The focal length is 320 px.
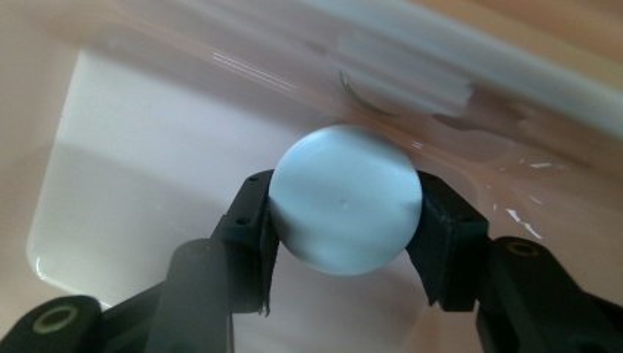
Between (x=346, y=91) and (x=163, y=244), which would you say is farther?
(x=163, y=244)

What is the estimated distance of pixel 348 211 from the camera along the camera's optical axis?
0.079 metres

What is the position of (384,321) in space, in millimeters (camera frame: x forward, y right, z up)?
(165, 38, -75)

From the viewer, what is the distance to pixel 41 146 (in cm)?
15.6

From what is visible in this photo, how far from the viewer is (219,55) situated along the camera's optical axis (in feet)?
0.475

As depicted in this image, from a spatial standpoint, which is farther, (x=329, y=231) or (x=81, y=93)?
(x=81, y=93)

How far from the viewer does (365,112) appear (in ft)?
0.475

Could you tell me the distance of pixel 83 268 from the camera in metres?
0.171

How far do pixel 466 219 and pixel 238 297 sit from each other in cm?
5.5

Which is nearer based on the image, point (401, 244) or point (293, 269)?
point (401, 244)

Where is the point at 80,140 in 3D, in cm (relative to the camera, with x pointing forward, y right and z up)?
(15.8, -11.5, 1.8)

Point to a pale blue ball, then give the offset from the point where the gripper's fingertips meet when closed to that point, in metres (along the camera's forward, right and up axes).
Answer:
[346,199], offset (-0.033, 0.000, 0.001)

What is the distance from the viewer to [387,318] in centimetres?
16.4

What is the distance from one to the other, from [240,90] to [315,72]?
3.5cm

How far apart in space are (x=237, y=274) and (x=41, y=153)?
14.8 centimetres

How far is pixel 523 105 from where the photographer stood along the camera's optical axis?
126mm

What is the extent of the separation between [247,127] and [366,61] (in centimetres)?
6.1

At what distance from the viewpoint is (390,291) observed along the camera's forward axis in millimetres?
161
